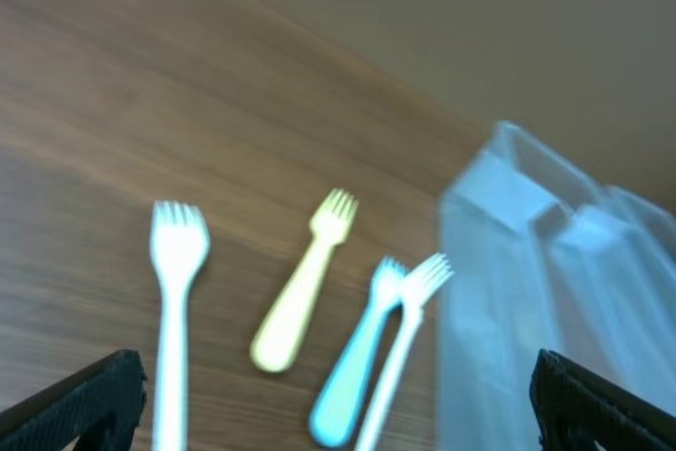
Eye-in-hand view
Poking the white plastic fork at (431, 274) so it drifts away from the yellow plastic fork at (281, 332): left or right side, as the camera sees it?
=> Left.
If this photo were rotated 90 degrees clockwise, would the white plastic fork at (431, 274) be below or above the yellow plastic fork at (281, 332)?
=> Below.
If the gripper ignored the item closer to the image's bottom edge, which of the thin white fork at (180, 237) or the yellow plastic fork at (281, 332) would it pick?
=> The thin white fork.
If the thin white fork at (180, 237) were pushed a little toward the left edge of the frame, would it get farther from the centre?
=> Yes.
